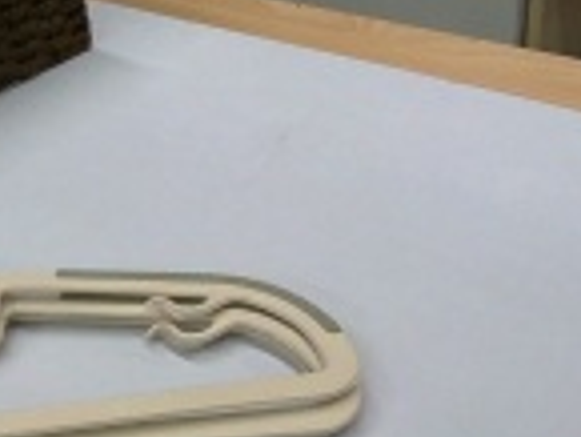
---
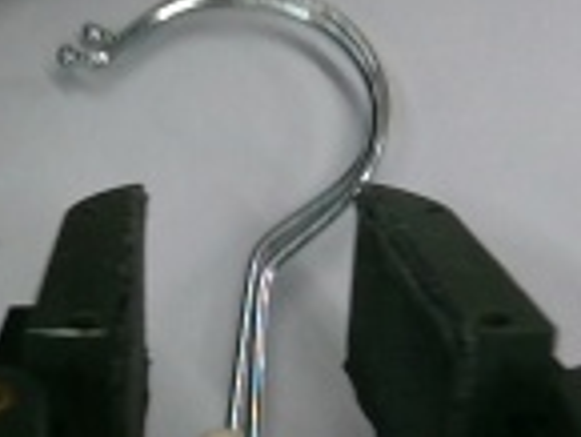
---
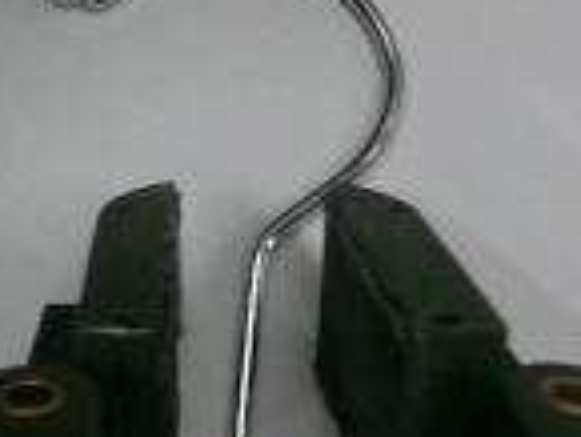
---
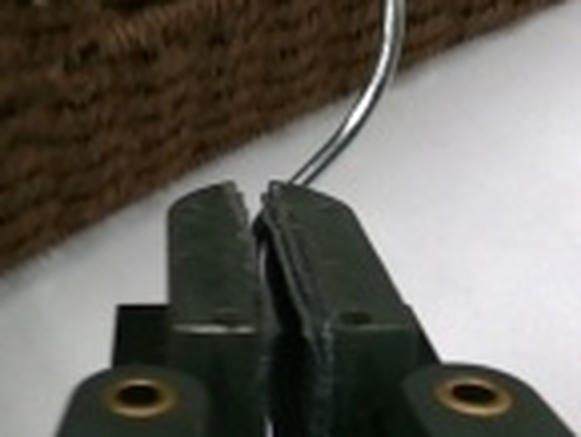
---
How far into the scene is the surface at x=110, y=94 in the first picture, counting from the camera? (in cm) Approx. 51.7 cm.
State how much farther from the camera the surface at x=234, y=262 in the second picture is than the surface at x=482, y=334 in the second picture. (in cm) Approx. 5.7 cm.
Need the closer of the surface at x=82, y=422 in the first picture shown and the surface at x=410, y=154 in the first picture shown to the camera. The surface at x=82, y=422 in the first picture shown.
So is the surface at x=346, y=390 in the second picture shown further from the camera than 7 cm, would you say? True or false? True.
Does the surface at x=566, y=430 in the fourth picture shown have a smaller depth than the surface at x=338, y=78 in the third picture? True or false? True.
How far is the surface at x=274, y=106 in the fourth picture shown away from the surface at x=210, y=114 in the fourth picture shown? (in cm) Approx. 2.8 cm.
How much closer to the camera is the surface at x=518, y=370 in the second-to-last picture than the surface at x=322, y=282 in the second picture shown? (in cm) 5.7 cm.
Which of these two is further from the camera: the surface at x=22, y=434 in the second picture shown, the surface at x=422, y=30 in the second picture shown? The surface at x=422, y=30 in the second picture shown.
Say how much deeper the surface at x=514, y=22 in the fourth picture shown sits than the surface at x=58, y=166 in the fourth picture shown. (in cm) Approx. 11.2 cm.
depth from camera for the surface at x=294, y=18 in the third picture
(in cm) Approx. 13.0 cm.
